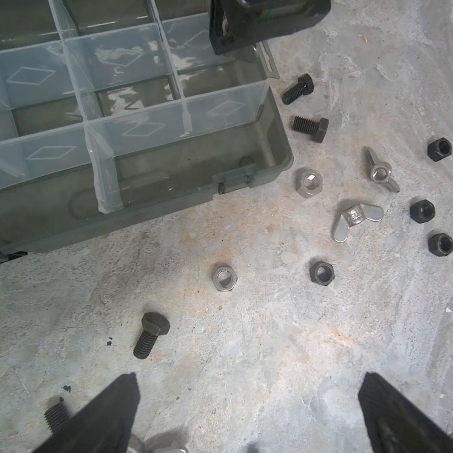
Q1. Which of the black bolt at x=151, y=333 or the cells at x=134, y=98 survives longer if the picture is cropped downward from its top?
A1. The black bolt.

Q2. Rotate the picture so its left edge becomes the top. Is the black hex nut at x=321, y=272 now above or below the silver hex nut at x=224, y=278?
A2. Below.

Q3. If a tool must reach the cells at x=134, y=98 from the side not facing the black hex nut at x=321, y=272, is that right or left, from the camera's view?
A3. Left.

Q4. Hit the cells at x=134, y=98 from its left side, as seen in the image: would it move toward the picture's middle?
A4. Yes.

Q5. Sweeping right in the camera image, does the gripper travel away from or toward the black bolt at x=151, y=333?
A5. Away from.

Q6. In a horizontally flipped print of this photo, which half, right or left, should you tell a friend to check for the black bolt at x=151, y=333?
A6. Right.

